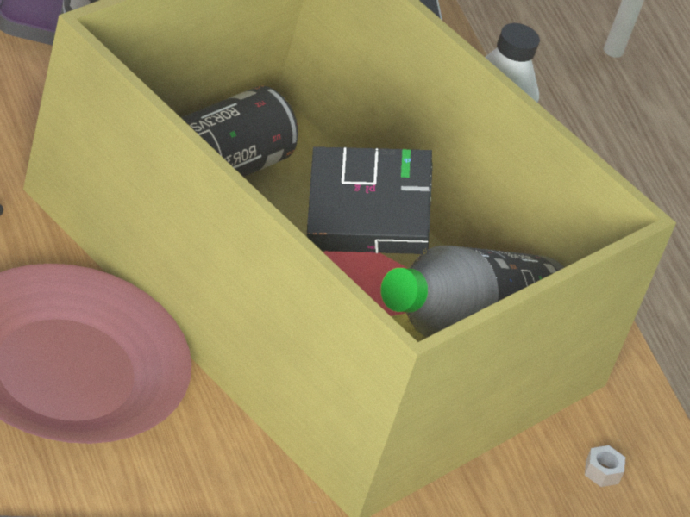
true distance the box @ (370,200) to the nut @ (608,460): 0.3 m
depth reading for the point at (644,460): 2.0 m
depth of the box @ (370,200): 1.9 m
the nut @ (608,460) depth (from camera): 1.9 m
